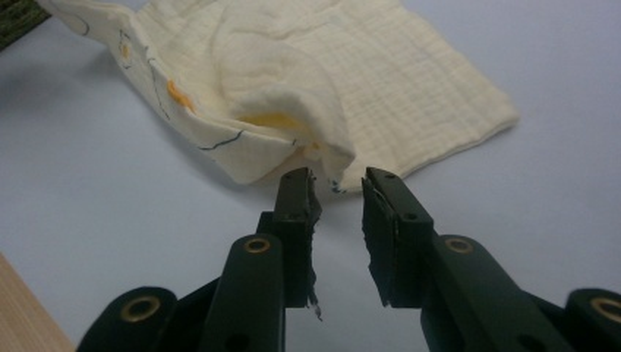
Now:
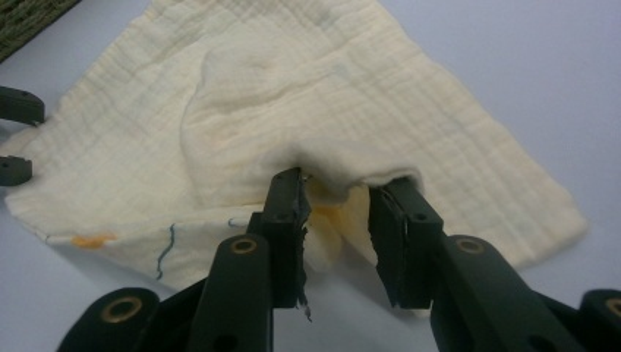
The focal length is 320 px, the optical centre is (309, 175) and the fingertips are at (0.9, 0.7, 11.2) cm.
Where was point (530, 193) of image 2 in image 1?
[478, 97]
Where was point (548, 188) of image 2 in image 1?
[491, 93]
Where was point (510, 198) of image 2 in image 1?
[463, 102]
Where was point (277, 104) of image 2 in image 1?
[284, 43]
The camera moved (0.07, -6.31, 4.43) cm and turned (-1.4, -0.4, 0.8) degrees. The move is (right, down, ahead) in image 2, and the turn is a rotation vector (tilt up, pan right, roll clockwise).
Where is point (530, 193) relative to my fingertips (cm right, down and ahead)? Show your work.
Match in image 1: (478, 97)
Lens distortion: small
Without the rotation = (478, 97) rotated by (1.4, 0.4, -0.8) degrees = (481, 86)
Disparity in y = 86 − 193 = -107 px
Pixels from centre = 86 − 175 = -89 px
Depth = (focal length × move down − pixels from centre × move ahead) / disparity = (320 × (-6.31) − (-89) × 4.43) / (-107) = (-2019.2 − (-394.27)) / (-107) = -1624.93 / (-107) = 15.2 cm
Right of the camera = (x − centre x) × depth / focal length = (530 − 309) × 15.2 / 320 = 10.5 cm
Down from the camera = (y − centre y) × depth / focal length = (193 − 175) × 15.2 / 320 = 0.9 cm
From the fingertips = (right, down, depth) − fingertips = (10.5, 0.9, 15.2) − (0.9, 0.7, 11.2) = (9.6, 0.2, 4.0) cm
If I closed now, would that point be between the fingertips? no
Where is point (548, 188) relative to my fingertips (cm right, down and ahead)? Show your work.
Match in image 1: (491, 93)
Lens distortion: small
Without the rotation = (491, 93) rotated by (1.4, 0.4, -0.8) degrees = (494, 82)
Disparity in y = 82 − 188 = -106 px
Pixels from centre = 82 − 175 = -93 px
Depth = (focal length × move down − pixels from centre × move ahead) / disparity = (320 × (-6.31) − (-93) × 4.43) / (-106) = (-2019.2 − (-411.99)) / (-106) = -1607.21 / (-106) = 15.2 cm
Right of the camera = (x − centre x) × depth / focal length = (548 − 309) × 15.2 / 320 = 11.4 cm
Down from the camera = (y − centre y) × depth / focal length = (188 − 175) × 15.2 / 320 = 0.6 cm
From the fingertips = (right, down, depth) − fingertips = (11.4, 0.6, 15.2) − (0.9, 0.7, 11.2) = (10.5, -0.1, 4.0) cm
If I closed now, would that point be between the fingertips? no
